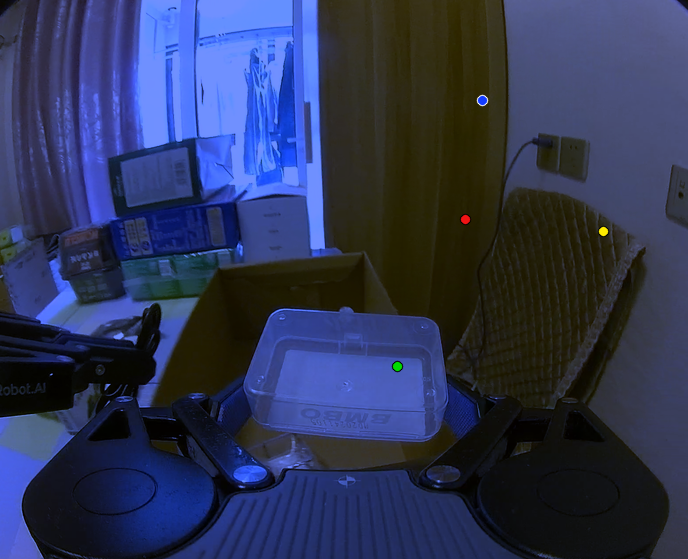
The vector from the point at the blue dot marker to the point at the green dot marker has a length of eighty-six centimetres.
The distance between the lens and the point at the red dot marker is eighty-seven centimetres.
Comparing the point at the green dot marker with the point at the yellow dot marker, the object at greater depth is the point at the yellow dot marker.
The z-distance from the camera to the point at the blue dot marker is seventy-three centimetres.
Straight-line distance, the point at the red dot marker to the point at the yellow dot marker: forty-five centimetres.
